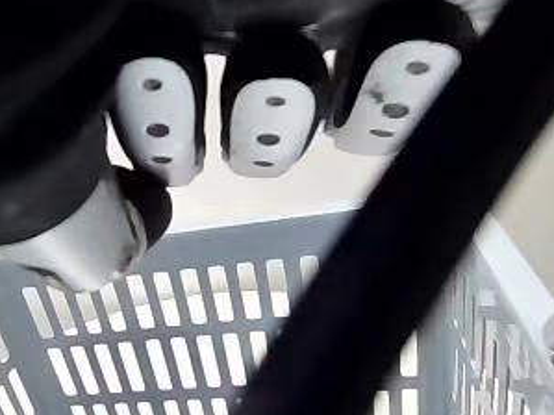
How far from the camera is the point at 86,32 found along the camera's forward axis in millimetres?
61

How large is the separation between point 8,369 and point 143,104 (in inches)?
10.40

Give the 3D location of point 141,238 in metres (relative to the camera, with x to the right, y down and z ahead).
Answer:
(-0.026, 0.006, 0.105)

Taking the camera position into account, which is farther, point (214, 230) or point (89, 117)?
point (214, 230)

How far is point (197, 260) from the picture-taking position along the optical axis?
0.305 m

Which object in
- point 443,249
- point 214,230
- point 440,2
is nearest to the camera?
point 443,249

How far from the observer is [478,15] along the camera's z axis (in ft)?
0.250

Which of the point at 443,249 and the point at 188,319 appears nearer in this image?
the point at 443,249

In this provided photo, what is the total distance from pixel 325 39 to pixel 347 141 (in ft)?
0.067

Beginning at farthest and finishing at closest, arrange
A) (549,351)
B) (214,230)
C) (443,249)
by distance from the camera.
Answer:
1. (214,230)
2. (549,351)
3. (443,249)

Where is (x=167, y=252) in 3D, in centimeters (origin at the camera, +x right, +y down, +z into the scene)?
(-6.0, 2.5, 30.3)

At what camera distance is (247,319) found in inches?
12.43

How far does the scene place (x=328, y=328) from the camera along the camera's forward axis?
0.169 feet

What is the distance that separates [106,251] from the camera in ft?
0.308

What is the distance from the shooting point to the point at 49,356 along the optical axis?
32.3 centimetres

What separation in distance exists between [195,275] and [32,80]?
255 millimetres

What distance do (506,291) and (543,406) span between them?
39 millimetres

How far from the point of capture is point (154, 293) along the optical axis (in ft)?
1.020

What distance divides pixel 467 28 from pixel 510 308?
131 millimetres

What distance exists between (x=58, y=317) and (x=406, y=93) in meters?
0.286

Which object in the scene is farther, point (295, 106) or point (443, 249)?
point (295, 106)

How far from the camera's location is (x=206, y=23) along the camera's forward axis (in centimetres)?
7.6

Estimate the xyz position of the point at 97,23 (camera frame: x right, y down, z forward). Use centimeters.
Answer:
(-2.0, -2.1, 6.1)
